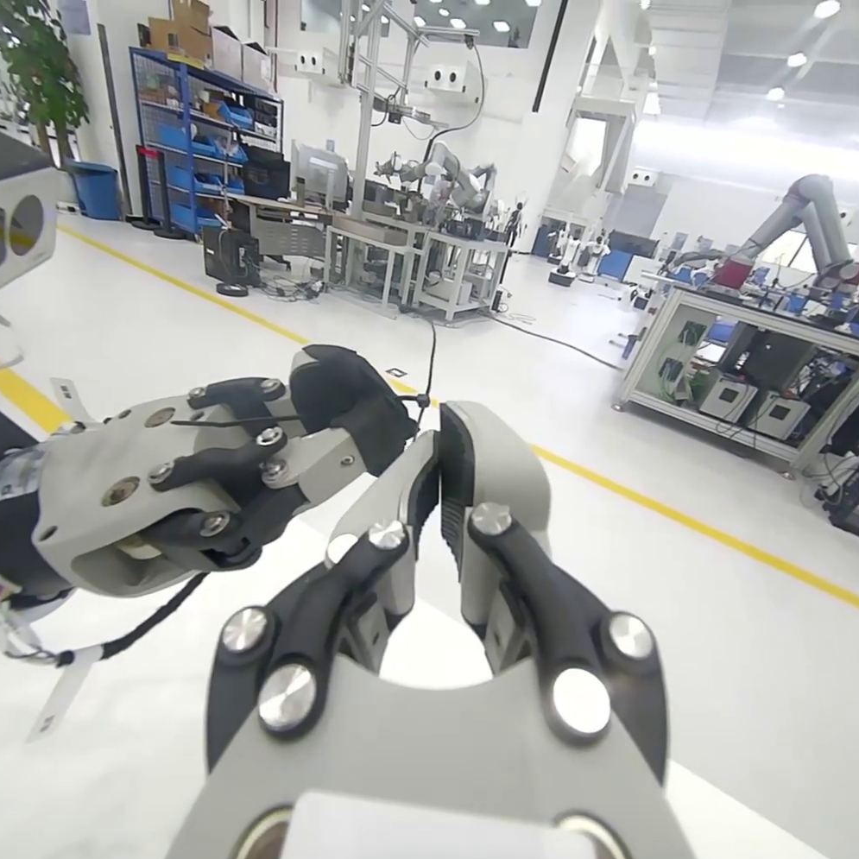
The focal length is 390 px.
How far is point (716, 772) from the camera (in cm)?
100.0
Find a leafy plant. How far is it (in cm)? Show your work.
Pixel: (29, 39)
Endpoints: (17, 84), (73, 62)
Apparent size = √((73 − 17)² + (84 − 62)²) = 60 px
Actual size ≈ 63.7 cm
Depth = focal length × actual size / apparent size = 390 × 63.7 / 60 = 414.1 cm
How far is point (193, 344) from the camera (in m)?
2.44
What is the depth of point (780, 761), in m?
1.06
